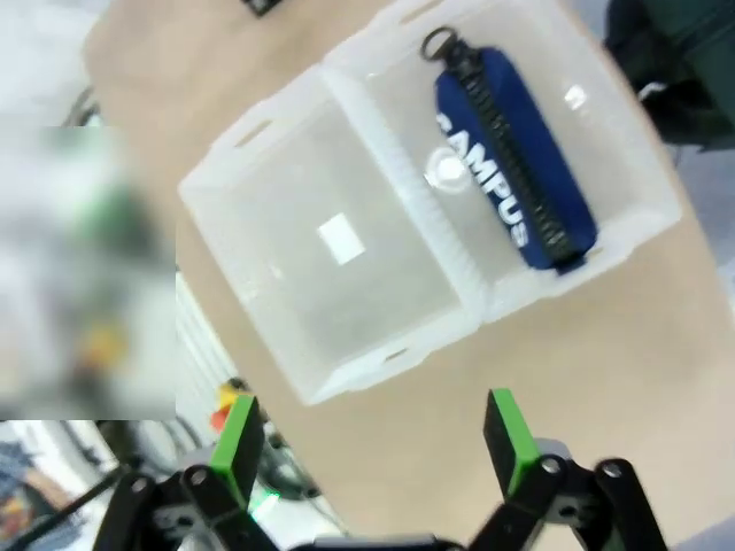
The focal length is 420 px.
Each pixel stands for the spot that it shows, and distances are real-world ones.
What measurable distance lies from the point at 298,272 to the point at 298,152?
5.54 inches

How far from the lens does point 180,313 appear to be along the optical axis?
737mm

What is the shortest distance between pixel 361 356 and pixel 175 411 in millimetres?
551

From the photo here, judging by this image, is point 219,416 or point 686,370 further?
point 219,416

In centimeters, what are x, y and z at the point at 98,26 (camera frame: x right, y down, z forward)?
(-46.7, -43.9, 51.0)

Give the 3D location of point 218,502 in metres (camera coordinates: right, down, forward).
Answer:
(-0.035, 0.052, 0.084)

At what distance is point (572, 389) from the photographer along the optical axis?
16.45 inches

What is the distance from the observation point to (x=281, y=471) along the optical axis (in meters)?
0.717

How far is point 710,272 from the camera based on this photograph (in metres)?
0.341

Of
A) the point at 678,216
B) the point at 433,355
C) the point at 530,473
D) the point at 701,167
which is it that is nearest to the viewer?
the point at 530,473

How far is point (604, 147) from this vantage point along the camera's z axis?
1.160ft

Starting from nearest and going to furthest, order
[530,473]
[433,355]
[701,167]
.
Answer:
[530,473], [433,355], [701,167]

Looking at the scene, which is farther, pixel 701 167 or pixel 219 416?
pixel 701 167

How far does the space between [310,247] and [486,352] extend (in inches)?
9.09

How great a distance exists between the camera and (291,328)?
18.65 inches

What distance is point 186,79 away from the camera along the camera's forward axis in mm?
479

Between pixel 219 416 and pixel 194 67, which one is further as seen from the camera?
pixel 219 416

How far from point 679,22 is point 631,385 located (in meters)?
0.411

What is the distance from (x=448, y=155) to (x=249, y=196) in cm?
24.1

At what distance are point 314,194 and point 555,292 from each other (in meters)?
0.276

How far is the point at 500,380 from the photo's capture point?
44.2 cm

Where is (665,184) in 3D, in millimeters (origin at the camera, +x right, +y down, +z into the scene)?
(255, -84, 289)

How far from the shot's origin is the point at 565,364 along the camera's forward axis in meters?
0.415
